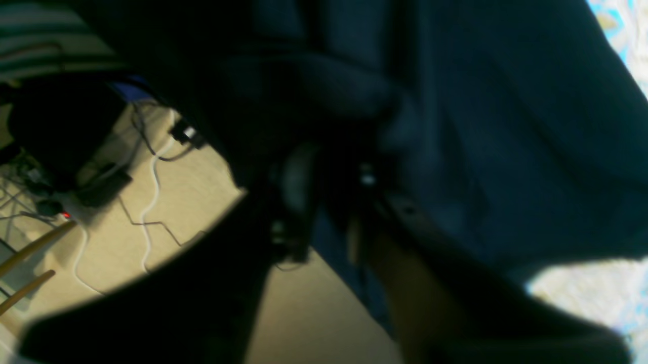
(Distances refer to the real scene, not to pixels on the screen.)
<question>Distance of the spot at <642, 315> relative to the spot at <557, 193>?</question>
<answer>~0.163 m.</answer>
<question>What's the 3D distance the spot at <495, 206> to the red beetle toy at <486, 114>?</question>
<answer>No red beetle toy in this image.</answer>
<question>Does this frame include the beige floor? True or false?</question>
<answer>True.</answer>
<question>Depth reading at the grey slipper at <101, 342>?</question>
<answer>Not in this picture.</answer>
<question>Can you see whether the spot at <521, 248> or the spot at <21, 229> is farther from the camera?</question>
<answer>The spot at <21, 229>.</answer>
